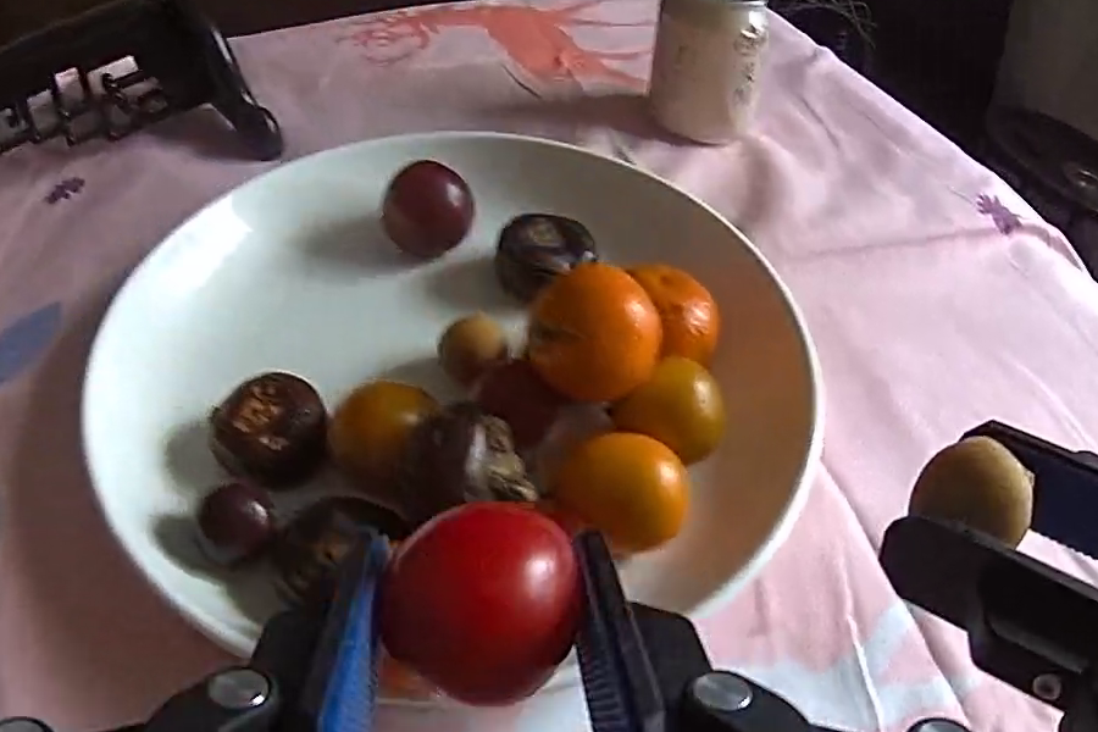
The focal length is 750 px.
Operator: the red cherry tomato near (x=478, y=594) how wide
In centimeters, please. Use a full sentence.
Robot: The width of the red cherry tomato near (x=478, y=594) is 3 centimeters.
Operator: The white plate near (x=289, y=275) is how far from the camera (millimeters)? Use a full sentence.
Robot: The distance from the camera to the white plate near (x=289, y=275) is 308 millimeters.
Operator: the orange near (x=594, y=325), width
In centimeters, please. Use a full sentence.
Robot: The orange near (x=594, y=325) measures 4 centimeters across.
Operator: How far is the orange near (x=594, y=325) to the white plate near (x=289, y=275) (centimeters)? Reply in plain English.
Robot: Straight-line distance, the orange near (x=594, y=325) to the white plate near (x=289, y=275): 15 centimeters.
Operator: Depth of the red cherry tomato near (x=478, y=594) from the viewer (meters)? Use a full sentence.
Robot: The camera is separated from the red cherry tomato near (x=478, y=594) by 0.10 meters.
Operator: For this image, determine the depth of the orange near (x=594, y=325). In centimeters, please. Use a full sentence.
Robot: The depth of the orange near (x=594, y=325) is 21 centimeters.
